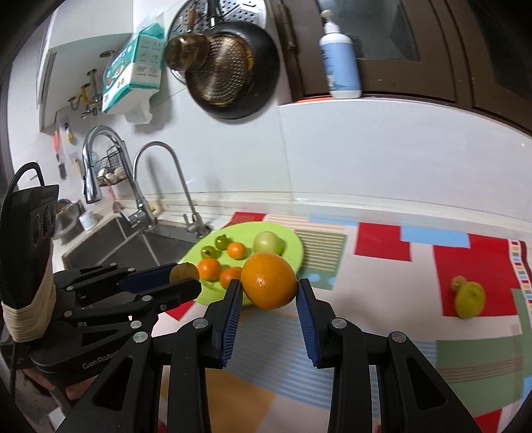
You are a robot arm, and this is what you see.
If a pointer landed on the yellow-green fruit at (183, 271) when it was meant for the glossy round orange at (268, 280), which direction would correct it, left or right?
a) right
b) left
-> a
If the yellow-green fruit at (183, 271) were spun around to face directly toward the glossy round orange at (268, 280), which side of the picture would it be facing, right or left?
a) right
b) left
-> a
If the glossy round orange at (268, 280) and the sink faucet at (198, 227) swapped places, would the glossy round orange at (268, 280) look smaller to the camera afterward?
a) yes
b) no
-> a
